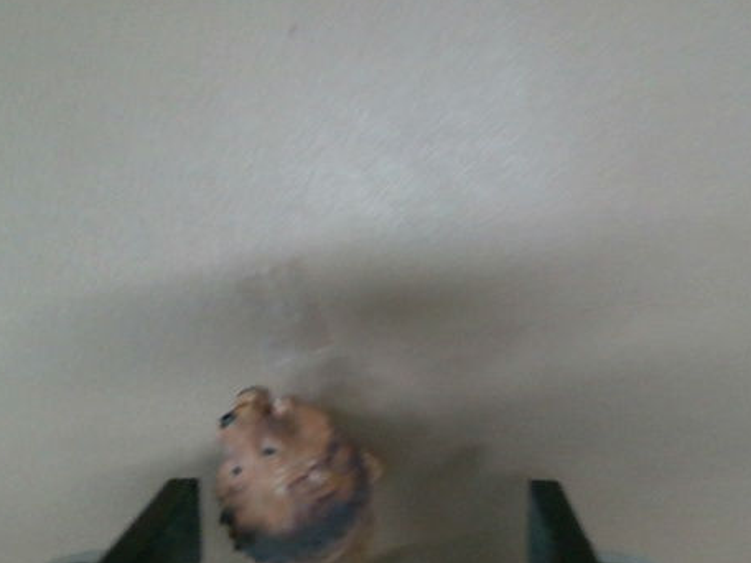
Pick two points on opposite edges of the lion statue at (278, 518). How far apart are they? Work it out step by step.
True span ≈ 3.6 cm
Endpoints: (220, 515), (374, 523)
Span in the image = √((374 − 220)² + (523 − 515)²) = 154 px
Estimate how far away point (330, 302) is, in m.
0.200
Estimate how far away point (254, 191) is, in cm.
19.7
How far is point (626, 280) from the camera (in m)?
0.203
